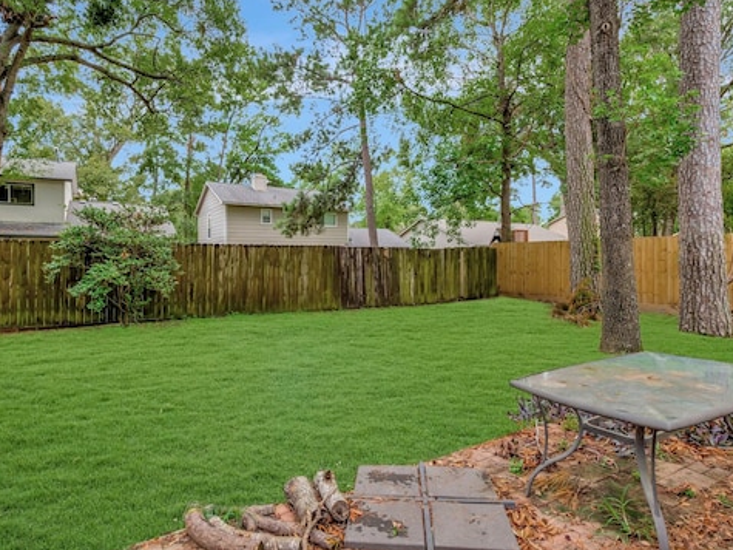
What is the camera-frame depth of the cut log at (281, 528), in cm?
177.9
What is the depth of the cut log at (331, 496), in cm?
188.3
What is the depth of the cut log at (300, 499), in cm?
193.1
